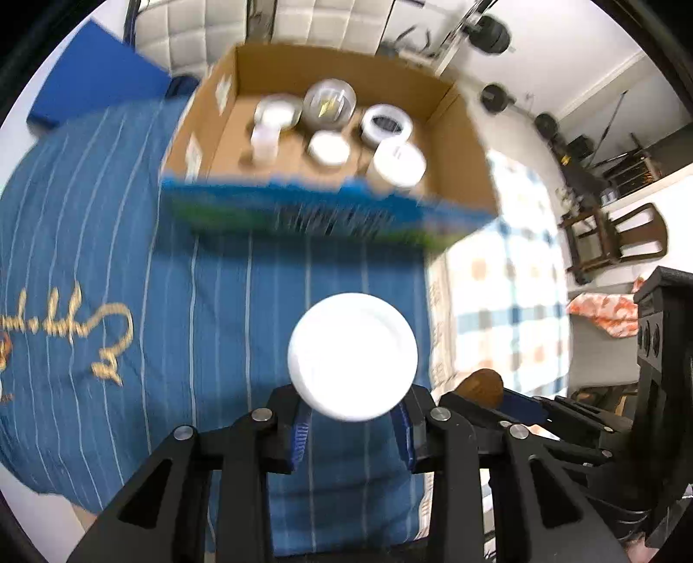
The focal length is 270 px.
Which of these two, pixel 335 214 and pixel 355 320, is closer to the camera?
pixel 355 320

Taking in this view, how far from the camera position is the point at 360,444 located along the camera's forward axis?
27.5 centimetres

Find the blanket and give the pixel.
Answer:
(108,260)

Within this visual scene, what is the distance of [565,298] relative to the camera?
410 millimetres

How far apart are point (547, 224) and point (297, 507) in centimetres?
65.1

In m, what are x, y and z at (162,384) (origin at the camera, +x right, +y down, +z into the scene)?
(-0.208, 0.102, 0.232)

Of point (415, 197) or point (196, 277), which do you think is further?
point (196, 277)

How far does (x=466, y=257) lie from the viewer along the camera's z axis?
0.355 m

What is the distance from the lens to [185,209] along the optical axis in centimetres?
22.3

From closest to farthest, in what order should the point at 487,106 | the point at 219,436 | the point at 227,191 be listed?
the point at 219,436 < the point at 227,191 < the point at 487,106

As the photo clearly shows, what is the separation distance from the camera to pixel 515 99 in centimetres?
156.3

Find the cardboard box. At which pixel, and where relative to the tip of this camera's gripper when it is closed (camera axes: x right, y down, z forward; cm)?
[459,143], offset (14.9, -23.5, 16.4)

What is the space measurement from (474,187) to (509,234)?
0.170 m

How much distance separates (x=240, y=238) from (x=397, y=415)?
265mm

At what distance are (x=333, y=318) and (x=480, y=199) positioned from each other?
0.881 ft

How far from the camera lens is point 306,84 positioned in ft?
1.006

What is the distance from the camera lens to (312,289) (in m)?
0.295

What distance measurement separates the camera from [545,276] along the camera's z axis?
39.9cm

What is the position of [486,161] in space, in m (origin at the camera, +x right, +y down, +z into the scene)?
(0.160, -0.152, 0.251)
